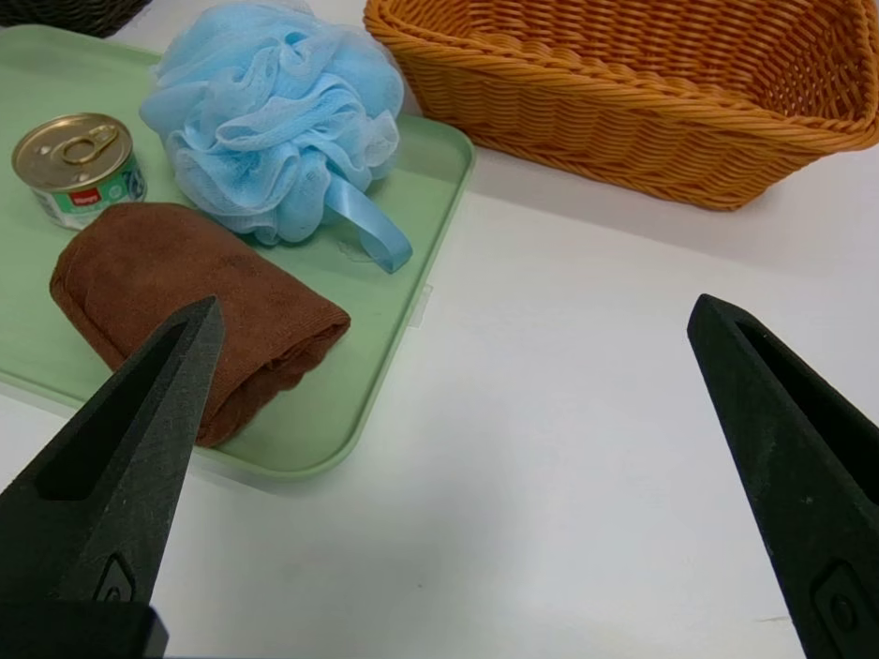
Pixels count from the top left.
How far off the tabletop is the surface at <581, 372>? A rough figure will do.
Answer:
0 mm
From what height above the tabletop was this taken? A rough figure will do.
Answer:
272 mm
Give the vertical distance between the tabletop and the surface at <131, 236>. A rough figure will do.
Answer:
59 mm
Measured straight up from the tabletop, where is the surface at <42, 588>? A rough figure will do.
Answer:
208 mm
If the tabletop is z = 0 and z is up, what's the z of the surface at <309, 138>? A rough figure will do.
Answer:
82 mm
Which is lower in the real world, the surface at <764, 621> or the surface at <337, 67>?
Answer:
the surface at <764, 621>
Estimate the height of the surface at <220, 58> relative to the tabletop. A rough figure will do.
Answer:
106 mm
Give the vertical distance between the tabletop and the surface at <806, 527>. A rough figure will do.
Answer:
194 mm
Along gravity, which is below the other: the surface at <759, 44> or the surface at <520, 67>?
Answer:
the surface at <759, 44>
